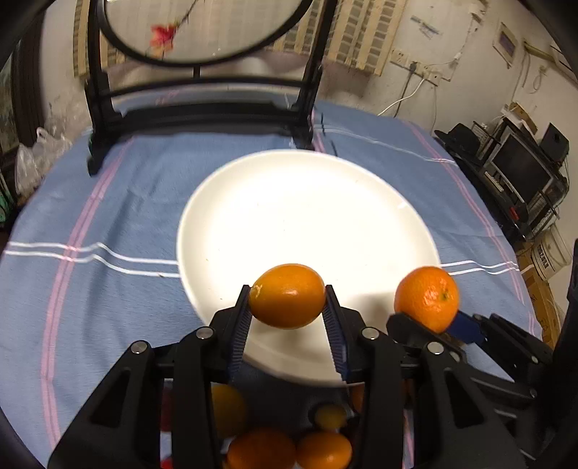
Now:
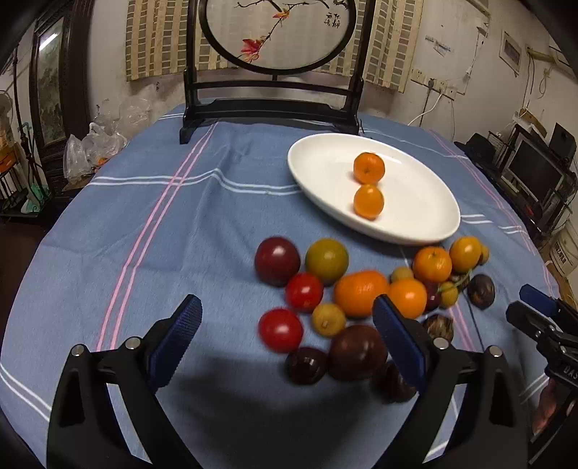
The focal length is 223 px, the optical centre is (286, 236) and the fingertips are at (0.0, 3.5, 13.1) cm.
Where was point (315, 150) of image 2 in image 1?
[237, 185]
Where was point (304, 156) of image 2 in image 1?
[217, 201]
